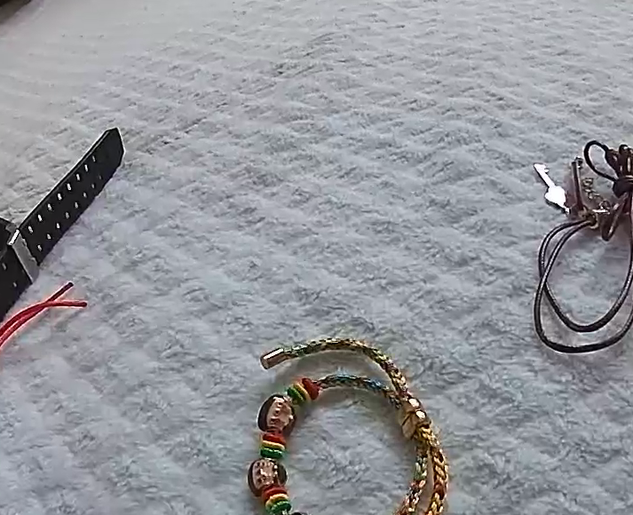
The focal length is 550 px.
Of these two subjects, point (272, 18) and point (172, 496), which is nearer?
point (172, 496)

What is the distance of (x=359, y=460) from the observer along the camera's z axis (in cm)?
12.7

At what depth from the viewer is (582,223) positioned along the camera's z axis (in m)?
0.170

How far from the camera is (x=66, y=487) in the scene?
0.137 m

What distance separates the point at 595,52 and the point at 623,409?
0.224 metres

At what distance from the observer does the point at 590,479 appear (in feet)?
0.362

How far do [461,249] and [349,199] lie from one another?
0.155 feet

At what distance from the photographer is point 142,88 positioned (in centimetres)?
31.5

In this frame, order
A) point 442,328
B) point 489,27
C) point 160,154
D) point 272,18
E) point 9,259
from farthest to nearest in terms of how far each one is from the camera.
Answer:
point 272,18 → point 489,27 → point 160,154 → point 9,259 → point 442,328

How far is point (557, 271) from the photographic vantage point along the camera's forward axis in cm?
15.7

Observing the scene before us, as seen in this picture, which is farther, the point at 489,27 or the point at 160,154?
the point at 489,27

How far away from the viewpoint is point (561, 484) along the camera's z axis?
11.1 cm

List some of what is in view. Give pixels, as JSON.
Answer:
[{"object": "beaded braided bracelet", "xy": [352, 475]}, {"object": "dark cord necklace", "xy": [600, 253]}]

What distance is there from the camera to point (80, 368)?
0.168 metres

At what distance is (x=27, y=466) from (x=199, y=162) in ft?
0.468

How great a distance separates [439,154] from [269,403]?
0.120 m

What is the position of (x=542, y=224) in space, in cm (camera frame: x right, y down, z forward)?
(7.4, -1.4, 17.3)

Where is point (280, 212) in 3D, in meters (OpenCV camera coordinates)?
(-0.013, -0.017, 0.200)
